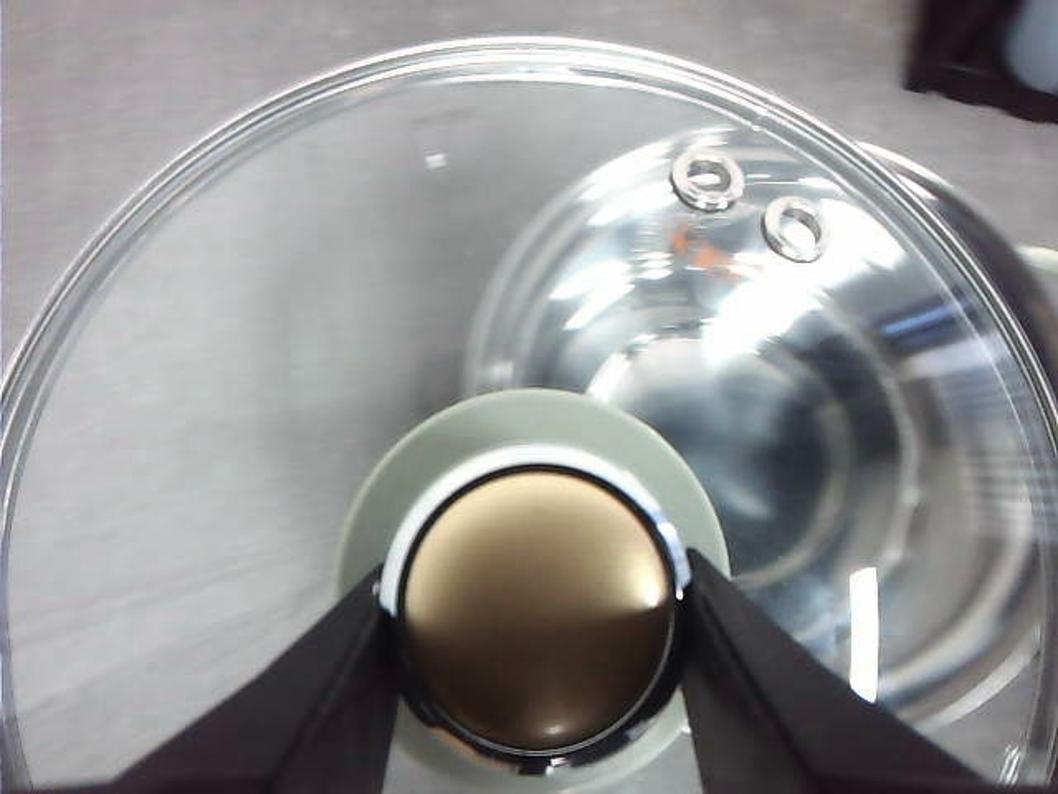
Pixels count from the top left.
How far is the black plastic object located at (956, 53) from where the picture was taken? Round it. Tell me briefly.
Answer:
Its depth is about 47 centimeters.
